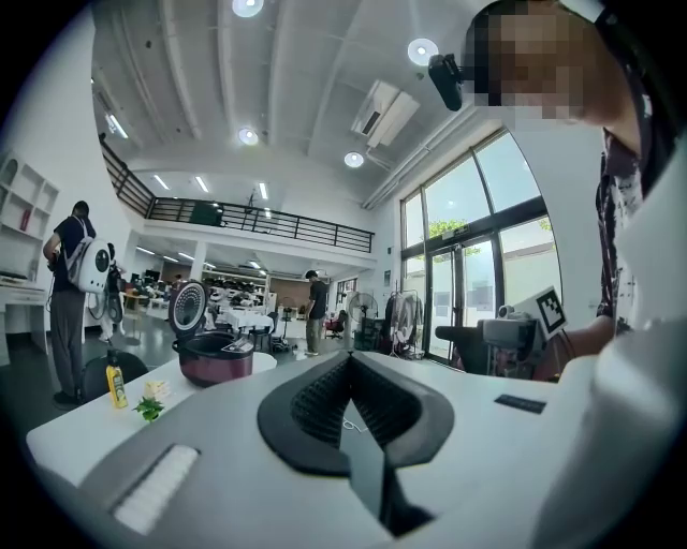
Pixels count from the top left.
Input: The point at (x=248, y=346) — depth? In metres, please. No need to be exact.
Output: Depth: 0.64 metres.
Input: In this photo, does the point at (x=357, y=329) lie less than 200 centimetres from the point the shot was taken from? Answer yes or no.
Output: no
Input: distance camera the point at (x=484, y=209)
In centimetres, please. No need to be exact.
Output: About 236 centimetres.
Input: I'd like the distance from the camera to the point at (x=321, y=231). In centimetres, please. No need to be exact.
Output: 524 centimetres.
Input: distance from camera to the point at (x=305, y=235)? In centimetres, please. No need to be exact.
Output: About 494 centimetres.
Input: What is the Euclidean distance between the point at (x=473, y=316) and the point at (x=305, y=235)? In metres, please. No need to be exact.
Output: About 4.81 metres apart.
